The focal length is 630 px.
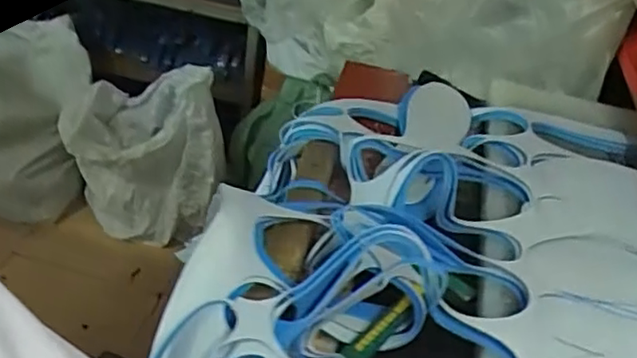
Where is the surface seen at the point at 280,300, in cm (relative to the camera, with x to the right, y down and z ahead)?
(-3.2, 10.4, 53.9)

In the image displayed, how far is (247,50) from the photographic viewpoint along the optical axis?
5.645ft

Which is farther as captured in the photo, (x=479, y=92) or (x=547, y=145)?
(x=479, y=92)

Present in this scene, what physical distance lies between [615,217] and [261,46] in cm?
111.3

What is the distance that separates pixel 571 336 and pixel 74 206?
5.116ft

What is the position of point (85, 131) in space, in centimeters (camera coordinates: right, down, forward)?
(-65.4, -13.4, 177.3)

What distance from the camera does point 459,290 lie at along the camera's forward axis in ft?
2.300

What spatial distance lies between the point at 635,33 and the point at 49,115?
1.295 m

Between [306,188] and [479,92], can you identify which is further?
[479,92]

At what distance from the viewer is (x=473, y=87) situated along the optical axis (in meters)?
1.181

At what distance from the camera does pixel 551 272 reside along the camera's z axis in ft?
2.276

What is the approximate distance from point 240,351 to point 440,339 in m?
0.222

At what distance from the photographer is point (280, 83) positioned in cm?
171.5

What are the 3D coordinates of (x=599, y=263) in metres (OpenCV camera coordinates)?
(0.318, 0.095, 0.712)

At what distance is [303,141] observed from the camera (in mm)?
809

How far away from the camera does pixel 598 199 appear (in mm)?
791

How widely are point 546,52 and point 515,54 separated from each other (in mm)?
49

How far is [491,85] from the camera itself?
1.126 metres

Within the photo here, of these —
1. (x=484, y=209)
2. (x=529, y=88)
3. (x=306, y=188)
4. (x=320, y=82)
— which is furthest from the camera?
(x=320, y=82)

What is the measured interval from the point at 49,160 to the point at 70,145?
1.009 ft

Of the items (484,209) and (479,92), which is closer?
(484,209)

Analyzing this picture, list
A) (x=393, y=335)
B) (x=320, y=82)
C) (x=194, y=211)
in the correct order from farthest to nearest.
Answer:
(x=194, y=211) > (x=320, y=82) > (x=393, y=335)

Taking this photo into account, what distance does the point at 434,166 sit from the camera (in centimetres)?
77.8
